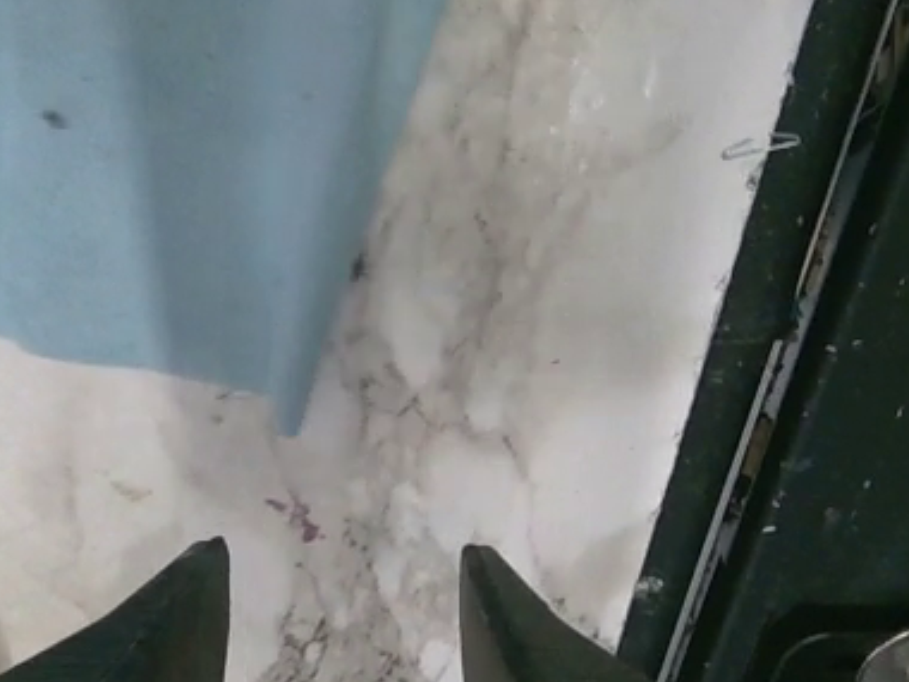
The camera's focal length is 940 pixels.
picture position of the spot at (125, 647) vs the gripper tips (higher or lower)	lower
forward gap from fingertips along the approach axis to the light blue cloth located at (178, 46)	0.051 m
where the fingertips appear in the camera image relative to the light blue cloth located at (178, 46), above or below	below
